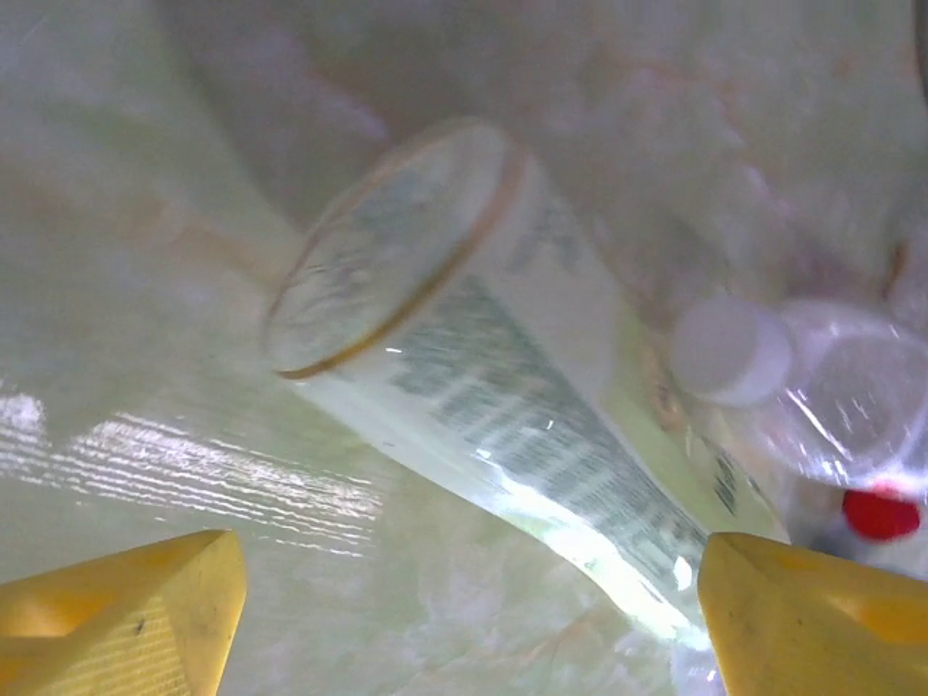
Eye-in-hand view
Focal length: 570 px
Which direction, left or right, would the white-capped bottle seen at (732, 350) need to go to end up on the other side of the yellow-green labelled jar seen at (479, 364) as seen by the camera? left
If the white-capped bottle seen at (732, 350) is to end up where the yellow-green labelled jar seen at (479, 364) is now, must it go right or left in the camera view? left
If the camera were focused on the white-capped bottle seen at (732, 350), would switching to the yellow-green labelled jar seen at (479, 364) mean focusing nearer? yes
